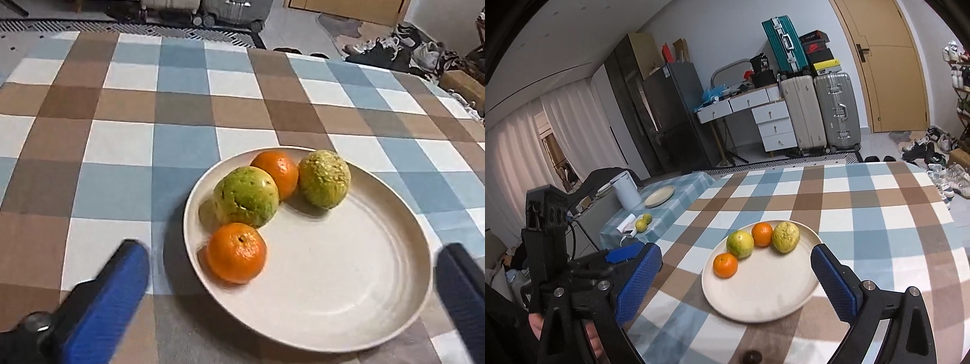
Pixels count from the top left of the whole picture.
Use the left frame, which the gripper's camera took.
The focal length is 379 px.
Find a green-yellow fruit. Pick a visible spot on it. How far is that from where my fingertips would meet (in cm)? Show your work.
Where the fingertips would meet: at (291, 237), depth ≈ 13.1 cm
Green-yellow fruit: at (247, 196), depth ≈ 29.7 cm
Forward = object depth − fingertip depth = 29.7 − 13.1 = 16.6 cm
Right of the fingertips ≈ -3.5 cm
Down from the fingertips ≈ 1.1 cm
Total distance = √(forward² + right² + down²) = √(16.6² + (-3.5)² + 1.1²) = 17.0 cm
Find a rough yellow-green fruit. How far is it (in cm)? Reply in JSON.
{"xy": [325, 179], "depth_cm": 35.3}
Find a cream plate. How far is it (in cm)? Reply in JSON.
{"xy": [351, 282], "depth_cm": 31.6}
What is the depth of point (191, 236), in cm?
28.5
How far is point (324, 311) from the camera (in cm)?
28.6
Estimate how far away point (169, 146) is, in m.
0.401
